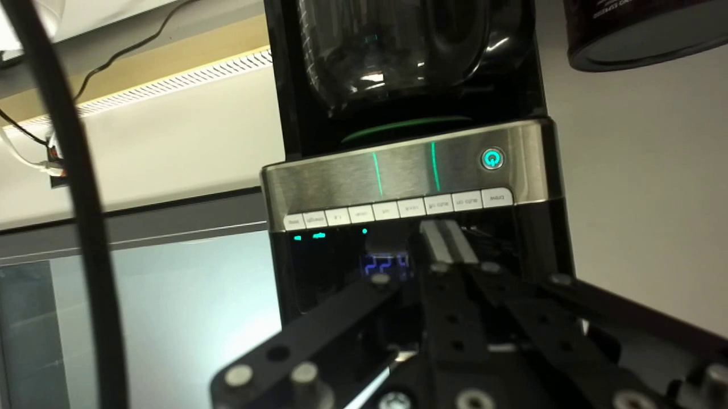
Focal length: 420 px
Question: how about the display panel seen at [341, 255], is it farther than 590 mm from the camera
Return a boolean.
Answer: false

Question: For pixel [368, 213] and pixel [327, 145], whose distance to the camera is larger?
Answer: Pixel [327, 145] is the more distant one.

Question: Work out how far pixel [670, 370] is from the camera's viewpoint. A rough figure will do.
Answer: Close to 99 mm.

Question: Can you tell how far pixel [71, 282] is from the camera? A rough figure will do.
Answer: Estimated at 1079 mm.

